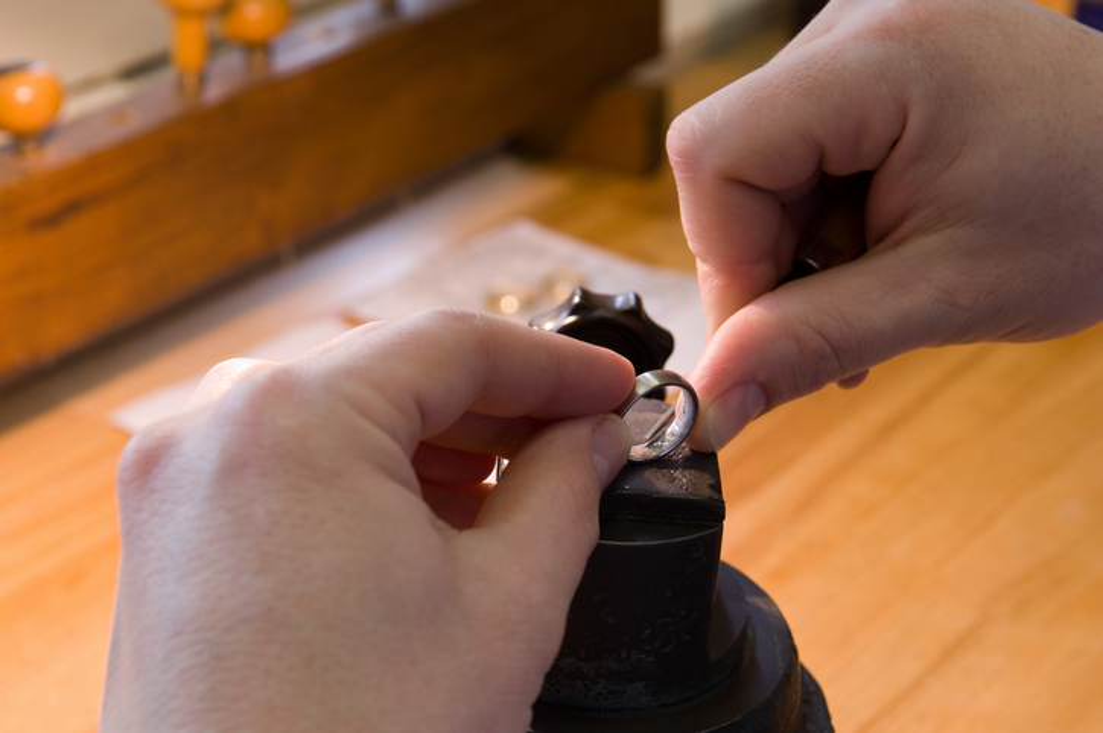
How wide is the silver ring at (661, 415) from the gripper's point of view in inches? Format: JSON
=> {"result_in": 0.9}
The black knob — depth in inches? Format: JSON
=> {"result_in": 16.8}
